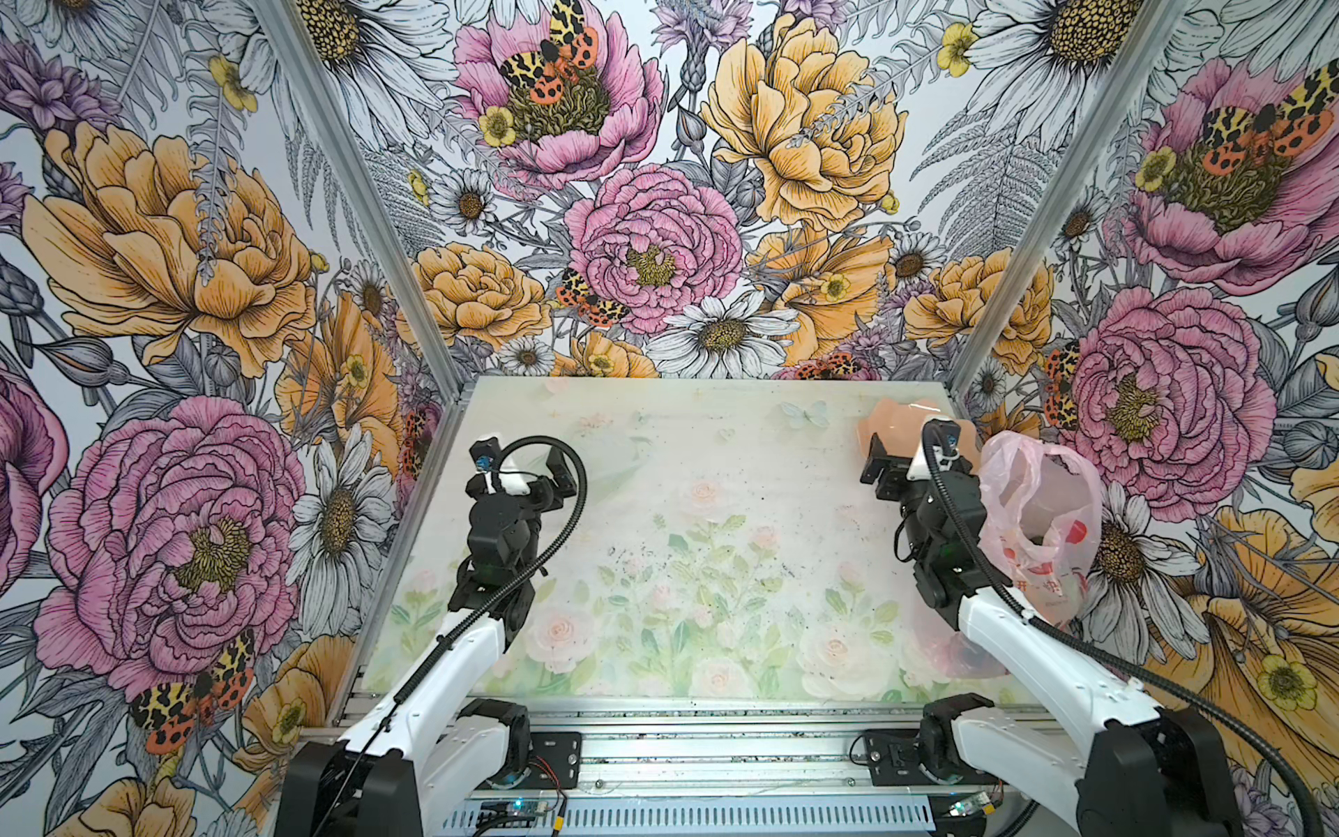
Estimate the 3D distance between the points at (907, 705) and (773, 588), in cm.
26.4
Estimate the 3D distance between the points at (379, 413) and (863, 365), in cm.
103.2
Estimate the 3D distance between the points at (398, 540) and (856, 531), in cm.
88.5
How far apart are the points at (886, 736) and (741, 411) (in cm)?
67.6
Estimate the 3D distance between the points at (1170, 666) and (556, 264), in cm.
117.7
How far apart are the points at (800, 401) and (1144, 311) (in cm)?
61.2
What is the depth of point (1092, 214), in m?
0.871
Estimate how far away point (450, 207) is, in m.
0.951
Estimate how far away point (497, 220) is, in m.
0.967
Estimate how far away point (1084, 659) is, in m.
0.489
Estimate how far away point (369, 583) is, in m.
0.952
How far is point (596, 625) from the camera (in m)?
0.882
